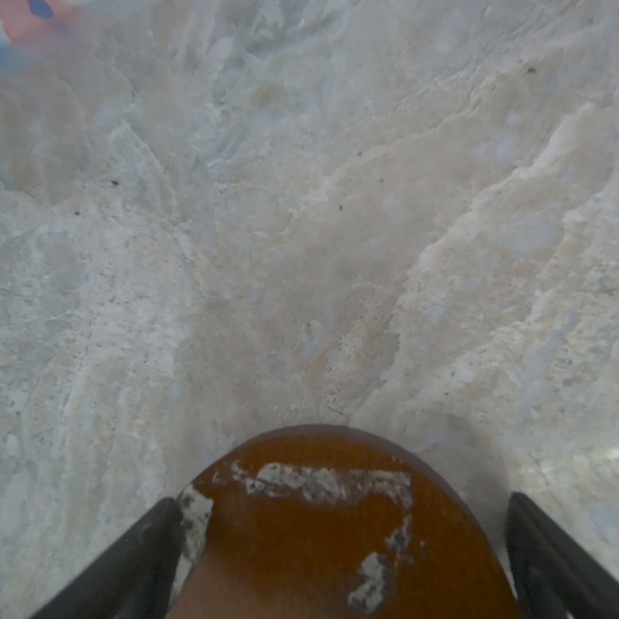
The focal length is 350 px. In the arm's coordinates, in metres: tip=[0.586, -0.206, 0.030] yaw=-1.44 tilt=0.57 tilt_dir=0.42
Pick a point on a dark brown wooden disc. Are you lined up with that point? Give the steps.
Dark brown wooden disc: at (332, 535)
Where the gripper would land: (333, 518)
Error right in the picture ≈ 0.002 m
Error up in the picture ≈ 0.003 m
Picture right, in the arm's axes = (cos(yaw), sin(yaw)) = (cos(-1.44), sin(-1.44)) = (0.130, -0.991)
Picture up, in the arm's axes = (-sin(yaw), cos(yaw)) = (0.991, 0.130)
Move = error right × picture right + error up × picture up = 0.002 × (0.130, -0.991) + 0.003 × (0.991, 0.130) = (0.003, -0.002) m
Target = tip + move = (0.586, -0.206) + (0.003, -0.002) = (0.589, -0.208) m
Length of the move = √(0.003² + (-0.002)²) = 0.004 m
Lined up (within 0.02 m)? 0.004 < 0.02, so yes
